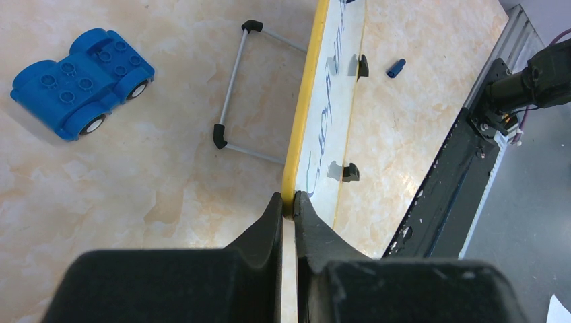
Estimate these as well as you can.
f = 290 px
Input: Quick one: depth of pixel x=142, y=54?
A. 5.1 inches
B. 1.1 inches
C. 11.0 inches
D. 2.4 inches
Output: C
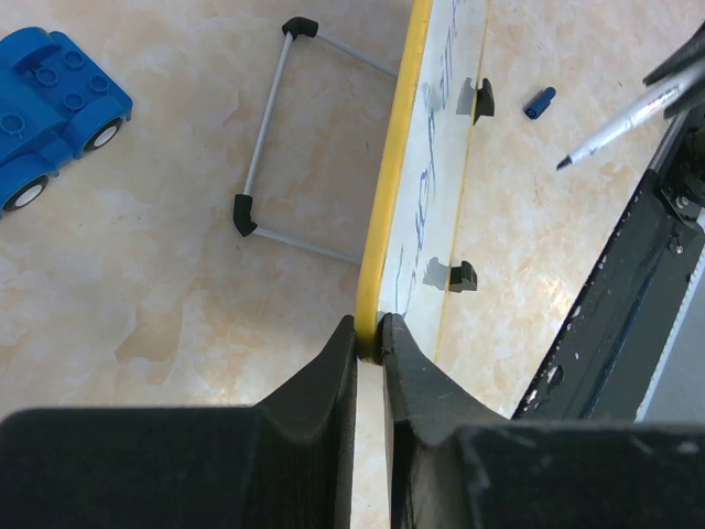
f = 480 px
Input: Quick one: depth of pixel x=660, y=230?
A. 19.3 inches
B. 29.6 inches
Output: A
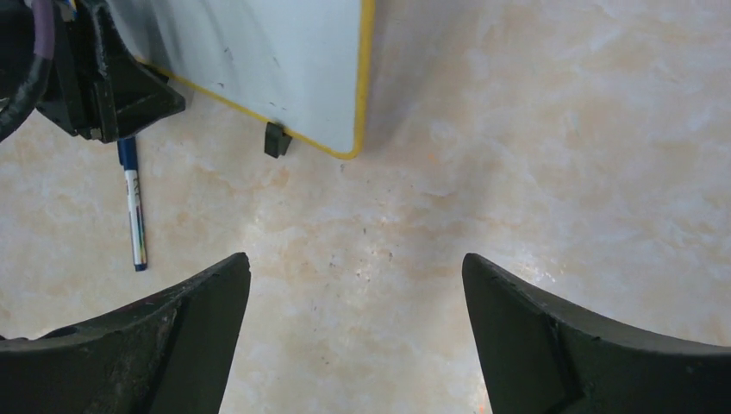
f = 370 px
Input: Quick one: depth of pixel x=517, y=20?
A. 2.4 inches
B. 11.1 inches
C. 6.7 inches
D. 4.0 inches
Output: B
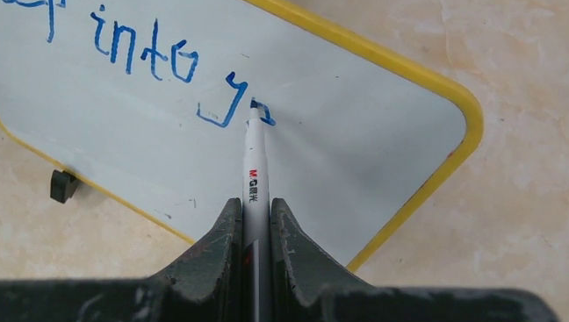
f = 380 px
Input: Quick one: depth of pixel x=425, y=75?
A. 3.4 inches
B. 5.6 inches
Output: B
